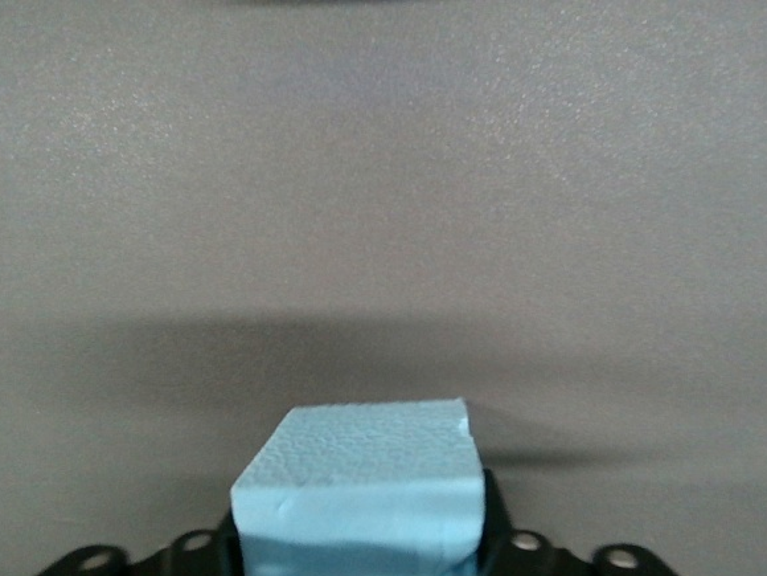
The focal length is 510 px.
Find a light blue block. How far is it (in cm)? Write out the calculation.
Position in the image: (359, 502)
Opposite edges: (234, 517), (483, 517)
Apparent size = 483 − 234 = 249 px
True size ≈ 5.5 cm
Distance = focal length × true size ÷ apparent size = 510 × 5.5 ÷ 249 = 11.3 cm
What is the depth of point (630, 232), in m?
0.154
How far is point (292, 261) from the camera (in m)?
0.164
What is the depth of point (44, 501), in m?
0.185
